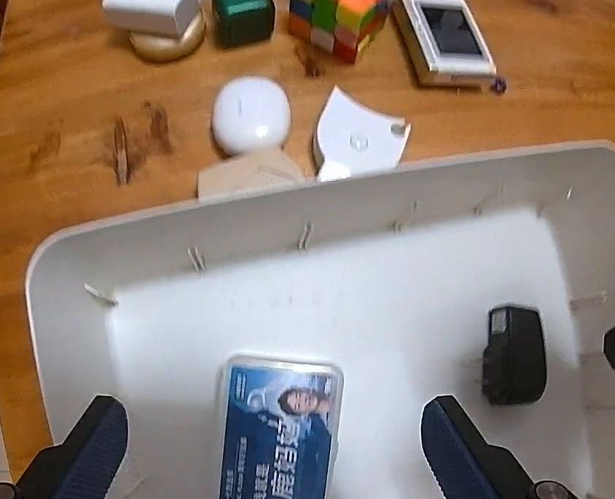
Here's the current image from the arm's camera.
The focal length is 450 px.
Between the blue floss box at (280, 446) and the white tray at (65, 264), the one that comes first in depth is the white tray.
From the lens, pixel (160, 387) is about 225 millimetres away.
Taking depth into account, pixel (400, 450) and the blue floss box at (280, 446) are 79 millimetres apart.
